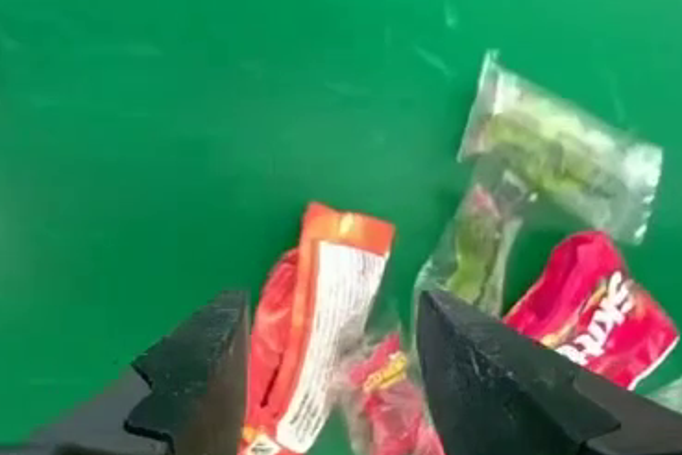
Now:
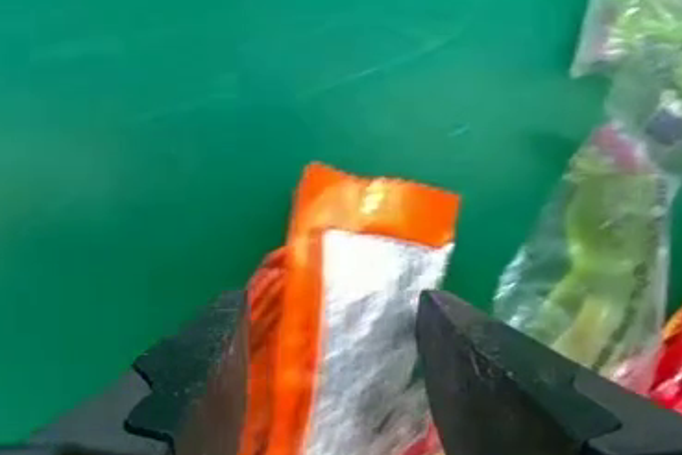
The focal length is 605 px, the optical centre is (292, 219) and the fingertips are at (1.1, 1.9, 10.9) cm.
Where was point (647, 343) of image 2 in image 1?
[493, 308]
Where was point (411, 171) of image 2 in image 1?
[366, 209]
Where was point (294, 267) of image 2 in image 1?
[301, 260]
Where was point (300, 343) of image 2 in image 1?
[302, 302]
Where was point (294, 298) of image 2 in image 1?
[301, 276]
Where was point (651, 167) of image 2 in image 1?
[494, 211]
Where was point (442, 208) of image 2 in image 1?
[385, 231]
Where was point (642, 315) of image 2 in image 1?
[488, 291]
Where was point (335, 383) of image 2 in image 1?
[322, 326]
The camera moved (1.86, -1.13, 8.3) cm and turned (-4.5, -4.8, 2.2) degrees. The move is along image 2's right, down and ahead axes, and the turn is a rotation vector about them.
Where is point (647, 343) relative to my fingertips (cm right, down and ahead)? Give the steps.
In image 1: (493, 308)
Lens distortion: small
Without the rotation = (493, 308) rotated by (4.5, 4.8, -2.2) degrees = (552, 253)
Shift in x = 552 - 647 = -95 px
Pixels from centre = 552 - 292 = 260 px
Depth = (focal length * move right - pixels from centre * move ahead) / shift = (605 * 1.86 - 260 * 8.3) / (-95) = (1125.3 - 2158) / (-95) = -1032.7 / (-95) = 10.9 cm
Right of the camera = (x - centre x) * depth / focal length = (647 - 292) * 10.9 / 605 = 6.4 cm
Down from the camera = (y - centre y) * depth / focal length = (343 - 219) * 10.9 / 605 = 2.2 cm
Offset = (right, down, depth) - fingertips = (6.4, 2.2, 10.9) - (1.1, 1.9, 10.9) = (5.3, 0.3, 0.0) cm
Between the fingers? no
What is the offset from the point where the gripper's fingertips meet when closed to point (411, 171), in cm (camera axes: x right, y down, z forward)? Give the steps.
In image 1: (366, 209)
Lens distortion: small
Without the rotation = (366, 209) rotated by (4.5, 4.8, -2.2) degrees = (417, 157)
Shift in y = 157 - 171 = -14 px
Pixels from centre = 157 - 219 = -62 px
Depth = (focal length * move down - pixels from centre * move ahead) / shift = (605 * (-1.13) - (-62) * 8.3) / (-14) = (-683.65 - (-514.6)) / (-14) = -169.05 / (-14) = 12.1 cm
Right of the camera = (x - centre x) * depth / focal length = (411 - 292) * 12.1 / 605 = 2.4 cm
Down from the camera = (y - centre y) * depth / focal length = (171 - 219) * 12.1 / 605 = -1.0 cm
Offset = (right, down, depth) - fingertips = (2.4, -1.0, 12.1) - (1.1, 1.9, 10.9) = (1.3, -2.9, 1.2) cm
Between the fingers? no
